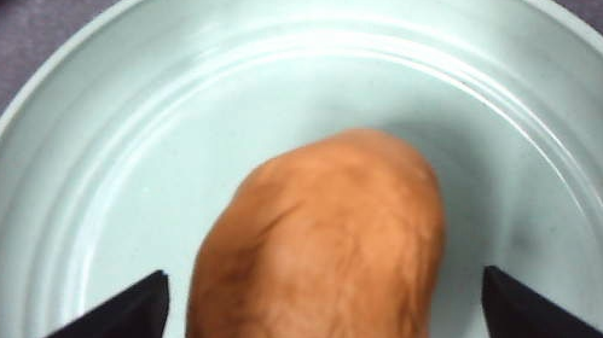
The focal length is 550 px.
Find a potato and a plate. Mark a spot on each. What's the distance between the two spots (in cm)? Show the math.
Potato: at (317, 266), depth: about 9.8 cm
Plate: at (262, 50), depth: about 16.0 cm
Difference across the image: about 5.4 cm
Depth difference = 16.0 - 9.8 = 6.2 cm
Straight-line distance = sqrt(difference across the image^2 + depth difference^2) = sqrt(5.4^2 + 6.2^2) = 8.2 cm
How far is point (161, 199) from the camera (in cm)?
16.4
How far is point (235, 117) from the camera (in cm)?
16.3
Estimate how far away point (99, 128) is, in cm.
16.3
